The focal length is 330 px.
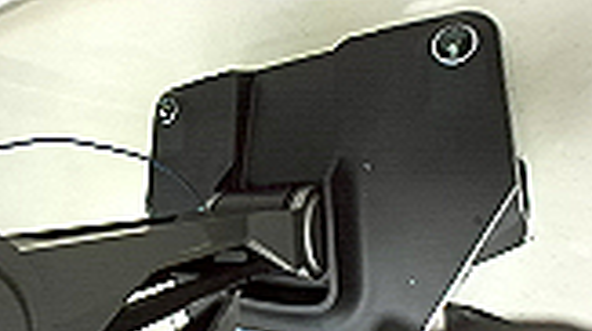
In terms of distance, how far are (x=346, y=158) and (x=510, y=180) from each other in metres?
0.202

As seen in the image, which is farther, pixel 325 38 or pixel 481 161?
pixel 325 38

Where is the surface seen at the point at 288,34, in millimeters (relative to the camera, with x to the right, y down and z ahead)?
(-19, -346, 868)

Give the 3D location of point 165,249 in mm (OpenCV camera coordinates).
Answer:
(-97, 62, 243)

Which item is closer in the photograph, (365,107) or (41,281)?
(41,281)

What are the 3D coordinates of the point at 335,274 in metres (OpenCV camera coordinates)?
(0.053, 0.145, 0.434)

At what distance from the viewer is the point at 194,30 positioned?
1026mm

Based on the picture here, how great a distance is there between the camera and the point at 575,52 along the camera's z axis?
0.596m

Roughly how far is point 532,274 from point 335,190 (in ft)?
1.484

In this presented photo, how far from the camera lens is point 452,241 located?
0.404m

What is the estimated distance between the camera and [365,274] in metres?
0.437

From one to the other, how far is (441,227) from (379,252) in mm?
85

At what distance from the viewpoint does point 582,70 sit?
0.593 metres

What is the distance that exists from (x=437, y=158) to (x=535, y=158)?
0.328 meters

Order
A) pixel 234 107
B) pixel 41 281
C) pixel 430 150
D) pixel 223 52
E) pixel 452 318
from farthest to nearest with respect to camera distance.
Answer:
1. pixel 223 52
2. pixel 234 107
3. pixel 430 150
4. pixel 41 281
5. pixel 452 318

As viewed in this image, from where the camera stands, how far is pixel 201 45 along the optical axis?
1.008 metres

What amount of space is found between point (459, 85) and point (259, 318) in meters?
0.431

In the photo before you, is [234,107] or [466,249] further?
[234,107]

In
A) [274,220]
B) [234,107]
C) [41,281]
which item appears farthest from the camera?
[234,107]

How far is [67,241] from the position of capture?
190 millimetres

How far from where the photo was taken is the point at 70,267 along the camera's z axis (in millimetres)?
189

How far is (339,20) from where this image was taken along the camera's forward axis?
2.642 feet

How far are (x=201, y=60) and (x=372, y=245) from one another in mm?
810
